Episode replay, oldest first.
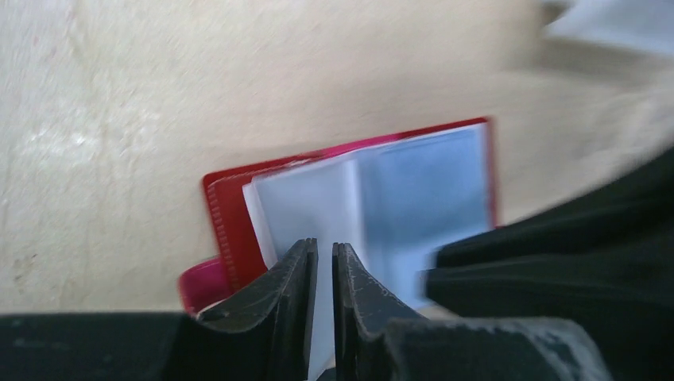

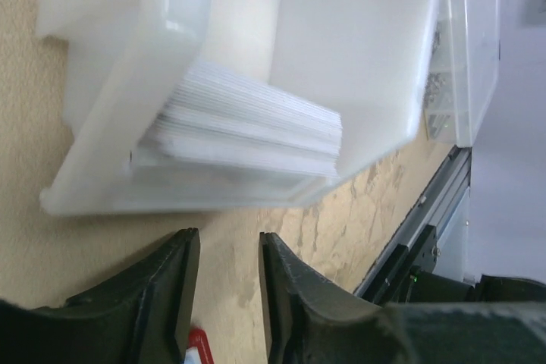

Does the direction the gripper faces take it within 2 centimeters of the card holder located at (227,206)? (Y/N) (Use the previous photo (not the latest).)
N.
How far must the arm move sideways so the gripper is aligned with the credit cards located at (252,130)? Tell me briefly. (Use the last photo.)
My estimate is 1.0 centimeters to the right.
